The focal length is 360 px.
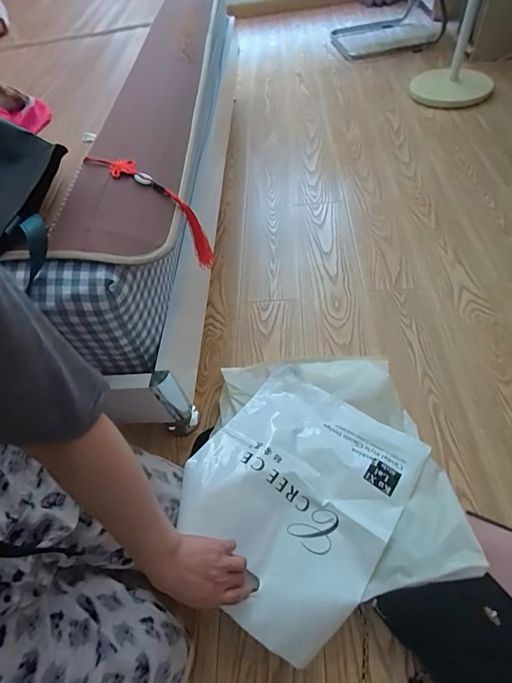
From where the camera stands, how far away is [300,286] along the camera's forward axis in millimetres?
1039

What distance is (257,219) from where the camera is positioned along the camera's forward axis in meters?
1.237

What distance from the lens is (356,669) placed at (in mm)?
546

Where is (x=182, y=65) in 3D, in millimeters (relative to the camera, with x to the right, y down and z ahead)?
(-158, -594, 772)

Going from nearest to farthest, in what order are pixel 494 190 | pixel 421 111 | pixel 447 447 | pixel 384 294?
pixel 447 447
pixel 384 294
pixel 494 190
pixel 421 111

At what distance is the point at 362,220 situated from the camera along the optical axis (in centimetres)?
120.9

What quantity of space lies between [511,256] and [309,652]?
1090 mm

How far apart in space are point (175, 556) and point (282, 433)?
0.292 m

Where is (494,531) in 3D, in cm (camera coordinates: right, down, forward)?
(40.2, 32.0, 60.4)

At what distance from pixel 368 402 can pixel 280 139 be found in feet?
4.543

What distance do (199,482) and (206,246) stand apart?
38.6 centimetres

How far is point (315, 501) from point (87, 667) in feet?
1.219

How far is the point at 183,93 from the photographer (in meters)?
0.761

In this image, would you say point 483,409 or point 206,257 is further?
point 483,409

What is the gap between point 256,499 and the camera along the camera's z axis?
59.5 cm

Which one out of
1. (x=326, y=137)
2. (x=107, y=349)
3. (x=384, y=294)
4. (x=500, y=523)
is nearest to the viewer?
(x=107, y=349)

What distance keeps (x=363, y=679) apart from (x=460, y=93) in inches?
91.44

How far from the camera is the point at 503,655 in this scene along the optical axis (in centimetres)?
47.0

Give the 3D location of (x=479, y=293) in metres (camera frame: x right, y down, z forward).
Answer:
(0.598, -0.129, 0.956)

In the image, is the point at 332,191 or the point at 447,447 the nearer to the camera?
the point at 447,447

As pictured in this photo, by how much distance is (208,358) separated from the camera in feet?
3.013

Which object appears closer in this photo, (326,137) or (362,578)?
(362,578)

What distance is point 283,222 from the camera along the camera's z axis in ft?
4.016
